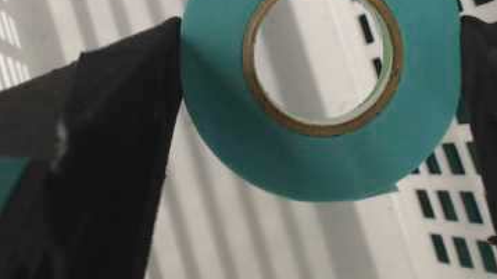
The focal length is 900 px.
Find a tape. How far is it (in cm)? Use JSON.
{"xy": [351, 157], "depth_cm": 15.9}
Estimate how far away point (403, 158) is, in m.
0.158
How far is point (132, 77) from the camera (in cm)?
12.1
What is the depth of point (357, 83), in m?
0.328
